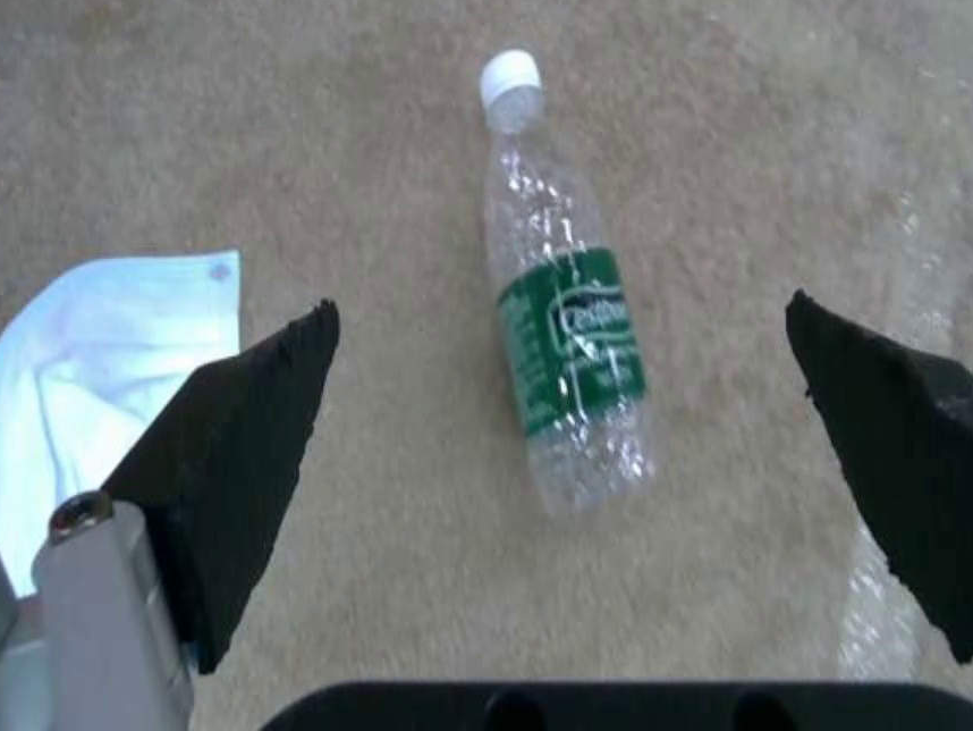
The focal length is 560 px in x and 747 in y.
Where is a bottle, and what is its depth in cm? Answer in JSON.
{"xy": [567, 332], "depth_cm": 24.5}
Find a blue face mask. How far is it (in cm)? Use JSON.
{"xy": [84, 369], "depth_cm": 23.0}
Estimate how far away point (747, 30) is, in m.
0.36
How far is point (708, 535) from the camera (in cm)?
28.2
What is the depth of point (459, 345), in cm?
28.5
